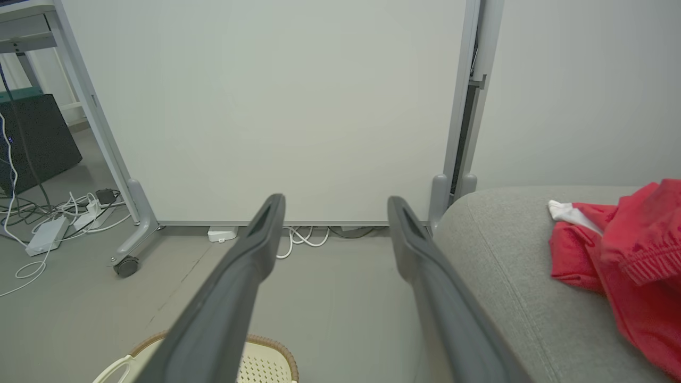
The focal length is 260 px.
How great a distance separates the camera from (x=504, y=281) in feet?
0.942

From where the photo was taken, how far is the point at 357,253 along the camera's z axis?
0.819 meters

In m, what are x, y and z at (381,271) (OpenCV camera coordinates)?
(0.126, 0.236, 0.751)

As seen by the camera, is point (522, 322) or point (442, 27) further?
point (442, 27)

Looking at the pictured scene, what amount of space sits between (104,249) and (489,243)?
118.3 cm

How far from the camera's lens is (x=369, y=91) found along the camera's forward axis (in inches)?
25.13

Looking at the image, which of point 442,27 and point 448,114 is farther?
point 448,114

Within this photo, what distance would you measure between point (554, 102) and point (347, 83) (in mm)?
506

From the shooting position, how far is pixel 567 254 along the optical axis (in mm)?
252

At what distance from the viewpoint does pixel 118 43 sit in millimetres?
624

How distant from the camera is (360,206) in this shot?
0.805 metres

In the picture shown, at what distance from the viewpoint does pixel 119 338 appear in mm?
598

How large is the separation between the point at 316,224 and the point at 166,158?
49.8 cm

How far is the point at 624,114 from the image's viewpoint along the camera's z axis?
606mm

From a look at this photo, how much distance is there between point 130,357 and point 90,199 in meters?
1.038

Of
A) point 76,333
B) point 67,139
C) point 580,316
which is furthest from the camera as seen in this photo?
point 67,139

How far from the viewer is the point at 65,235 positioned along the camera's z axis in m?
0.977

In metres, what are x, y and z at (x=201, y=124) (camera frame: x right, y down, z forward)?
(-0.377, -0.182, 0.713)

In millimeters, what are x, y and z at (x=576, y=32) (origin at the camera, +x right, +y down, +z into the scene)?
(522, -346, 535)

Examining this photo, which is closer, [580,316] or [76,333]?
[580,316]

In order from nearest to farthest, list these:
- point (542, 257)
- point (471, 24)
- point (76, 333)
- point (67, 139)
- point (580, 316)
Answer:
point (580, 316)
point (542, 257)
point (471, 24)
point (76, 333)
point (67, 139)

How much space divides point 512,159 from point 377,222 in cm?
41.6

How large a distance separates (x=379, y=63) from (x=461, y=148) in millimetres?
320
